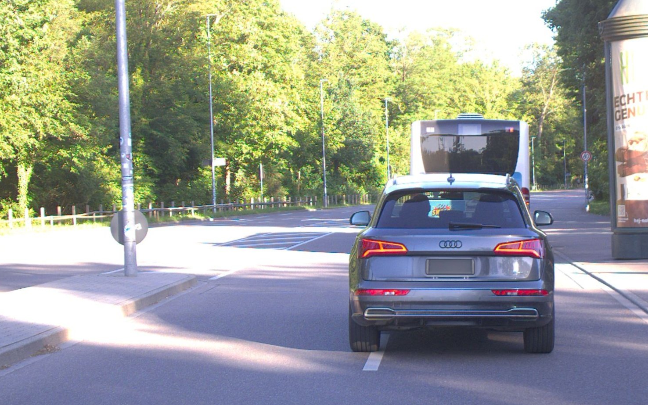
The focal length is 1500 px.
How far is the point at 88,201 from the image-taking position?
7734 centimetres

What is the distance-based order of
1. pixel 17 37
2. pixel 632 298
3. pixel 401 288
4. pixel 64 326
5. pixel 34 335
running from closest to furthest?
pixel 401 288 < pixel 34 335 < pixel 64 326 < pixel 632 298 < pixel 17 37

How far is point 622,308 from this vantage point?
18.9m

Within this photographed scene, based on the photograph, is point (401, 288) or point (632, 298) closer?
point (401, 288)

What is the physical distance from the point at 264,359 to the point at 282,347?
0.95m

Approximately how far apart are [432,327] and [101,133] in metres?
57.3

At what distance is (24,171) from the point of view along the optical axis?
75.1m

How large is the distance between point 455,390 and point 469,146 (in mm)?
19482

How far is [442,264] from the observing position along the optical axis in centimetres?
1258

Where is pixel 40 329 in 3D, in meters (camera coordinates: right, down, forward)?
(-2.92, 1.30, 15.53)

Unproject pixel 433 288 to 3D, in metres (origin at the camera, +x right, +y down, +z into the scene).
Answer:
(0.92, 0.72, 12.59)

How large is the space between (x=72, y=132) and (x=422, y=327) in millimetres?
57687

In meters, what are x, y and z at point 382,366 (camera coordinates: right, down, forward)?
(0.51, 1.44, 13.23)

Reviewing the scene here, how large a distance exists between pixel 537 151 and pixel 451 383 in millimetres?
19164

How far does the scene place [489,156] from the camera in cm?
3095

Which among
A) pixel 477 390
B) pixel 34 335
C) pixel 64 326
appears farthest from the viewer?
pixel 64 326

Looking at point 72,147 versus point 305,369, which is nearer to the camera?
point 305,369

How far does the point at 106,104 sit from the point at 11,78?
33.7 ft

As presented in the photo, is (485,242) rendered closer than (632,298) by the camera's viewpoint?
Yes

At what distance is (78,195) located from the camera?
7691cm

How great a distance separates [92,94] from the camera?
70744 millimetres

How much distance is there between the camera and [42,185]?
7210 centimetres

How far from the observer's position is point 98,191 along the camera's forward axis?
76.7m
